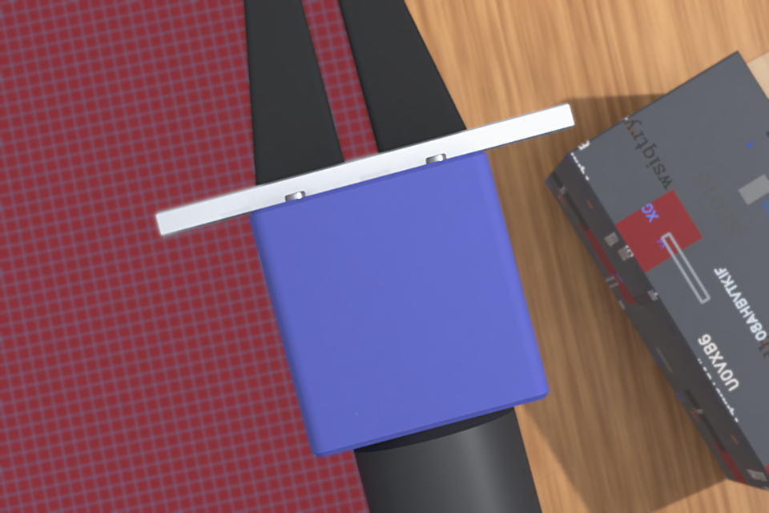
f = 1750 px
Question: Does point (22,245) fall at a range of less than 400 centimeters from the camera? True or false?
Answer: True

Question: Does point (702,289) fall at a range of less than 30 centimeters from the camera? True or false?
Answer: False

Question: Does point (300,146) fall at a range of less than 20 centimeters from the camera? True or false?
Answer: False

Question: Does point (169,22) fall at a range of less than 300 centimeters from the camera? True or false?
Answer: True

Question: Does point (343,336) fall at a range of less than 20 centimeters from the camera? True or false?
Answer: False

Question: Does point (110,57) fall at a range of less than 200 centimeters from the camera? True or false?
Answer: True

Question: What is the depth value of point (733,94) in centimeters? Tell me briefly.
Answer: 56.9 centimeters, roughly.

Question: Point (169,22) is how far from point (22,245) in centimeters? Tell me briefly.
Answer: My estimate is 24.1 centimeters.

